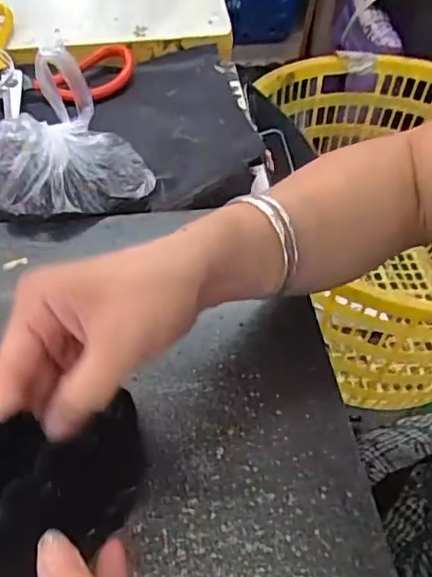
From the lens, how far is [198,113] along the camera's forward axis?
1.928ft

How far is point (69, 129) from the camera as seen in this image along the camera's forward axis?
48.6 centimetres

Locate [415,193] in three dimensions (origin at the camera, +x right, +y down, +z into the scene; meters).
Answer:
(0.112, -0.053, 0.367)

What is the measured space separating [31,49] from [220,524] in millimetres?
545

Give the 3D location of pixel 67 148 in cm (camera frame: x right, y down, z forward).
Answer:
(-12.8, -11.5, 47.5)

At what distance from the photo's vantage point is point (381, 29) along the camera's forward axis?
51.29 inches

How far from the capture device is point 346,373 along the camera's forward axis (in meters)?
0.896

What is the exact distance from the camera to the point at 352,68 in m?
1.138

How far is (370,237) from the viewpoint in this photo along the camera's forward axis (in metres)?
0.371

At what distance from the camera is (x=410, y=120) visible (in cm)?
117.0

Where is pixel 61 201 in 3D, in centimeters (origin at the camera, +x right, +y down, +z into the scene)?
(-12.5, -6.8, 44.4)

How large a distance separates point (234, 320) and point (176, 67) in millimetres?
353

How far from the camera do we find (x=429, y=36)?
1.298 meters

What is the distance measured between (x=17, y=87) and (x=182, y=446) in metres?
0.430

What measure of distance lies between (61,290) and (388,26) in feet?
4.071

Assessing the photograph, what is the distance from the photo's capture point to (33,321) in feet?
0.784

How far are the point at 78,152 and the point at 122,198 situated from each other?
2.19 inches

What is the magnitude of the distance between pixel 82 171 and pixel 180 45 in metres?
0.256
